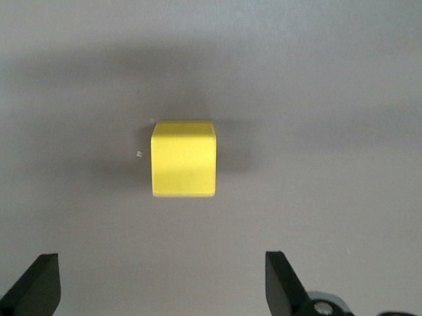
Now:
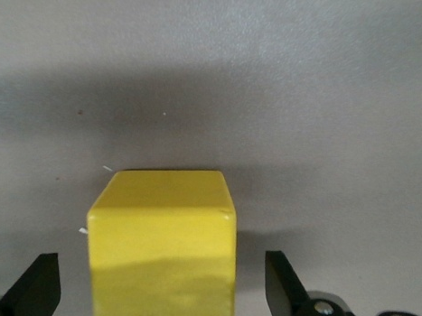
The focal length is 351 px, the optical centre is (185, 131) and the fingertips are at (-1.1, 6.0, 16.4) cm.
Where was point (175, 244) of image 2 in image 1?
[189, 151]
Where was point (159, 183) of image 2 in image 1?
[180, 126]
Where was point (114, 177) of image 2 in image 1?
[157, 123]
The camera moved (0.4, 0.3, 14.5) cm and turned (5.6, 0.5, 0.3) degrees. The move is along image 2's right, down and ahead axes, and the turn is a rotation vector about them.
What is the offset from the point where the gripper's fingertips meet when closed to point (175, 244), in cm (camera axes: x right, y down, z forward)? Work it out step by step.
Match in image 1: (189, 151)
Lens distortion: small
Without the rotation = (189, 151) rotated by (-5.6, -0.5, -0.3) degrees = (186, 186)
Shift in y = 186 − 244 = -58 px
Pixels from centre = 186 − 131 = 55 px
Depth = (focal length × move down − pixels from centre × move ahead) / shift = (351 × 0.3 − 55 × 14.5) / (-58) = (105.3 − 797.5) / (-58) = -692.2 / (-58) = 11.9 cm
Right of the camera = (x − centre x) × depth / focal length = (175 − 185) × 11.9 / 351 = -0.3 cm
Down from the camera = (y − centre y) × depth / focal length = (244 − 131) × 11.9 / 351 = 3.8 cm
Offset = (right, down, depth) − fingertips = (-0.3, 3.8, 11.9) − (-1.1, 6.0, 16.4) = (0.8, -2.2, -4.5) cm
Between the fingers? no
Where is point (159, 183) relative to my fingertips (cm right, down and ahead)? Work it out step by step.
Match in image 1: (180, 126)
Lens distortion: small
Without the rotation = (180, 126) rotated by (-5.6, -0.5, -0.3) degrees = (177, 160)
Shift in y = 160 − 183 = -23 px
Pixels from centre = 160 − 131 = 29 px
Depth = (focal length × move down − pixels from centre × move ahead) / shift = (351 × 0.3 − 29 × 14.5) / (-23) = (105.3 − 420.5) / (-23) = -315.2 / (-23) = 13.7 cm
Right of the camera = (x − centre x) × depth / focal length = (159 − 185) × 13.7 / 351 = -1.0 cm
Down from the camera = (y − centre y) × depth / focal length = (183 − 131) × 13.7 / 351 = 2.0 cm
Offset = (right, down, depth) − fingertips = (-1.0, 2.0, 13.7) − (-1.1, 6.0, 16.4) = (0.1, -4.0, -2.7) cm
Between the fingers? no
